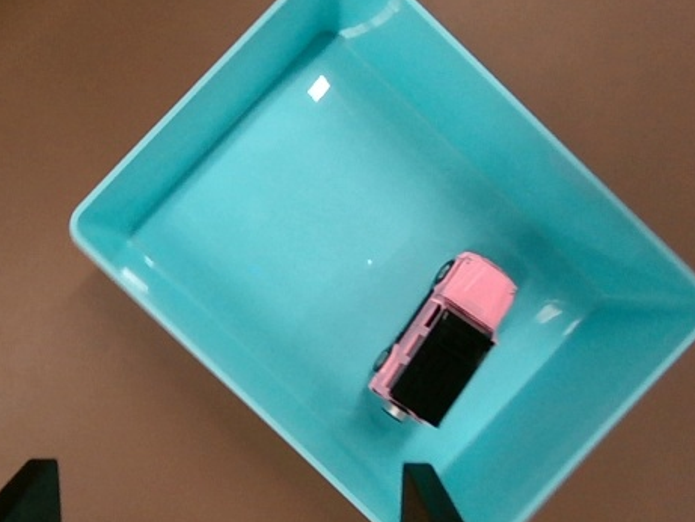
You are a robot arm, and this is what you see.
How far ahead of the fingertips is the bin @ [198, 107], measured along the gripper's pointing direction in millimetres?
213 millimetres
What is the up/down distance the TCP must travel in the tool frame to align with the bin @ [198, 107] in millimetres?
132 millimetres up
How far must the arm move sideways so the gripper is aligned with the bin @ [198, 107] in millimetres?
34 millimetres to the left
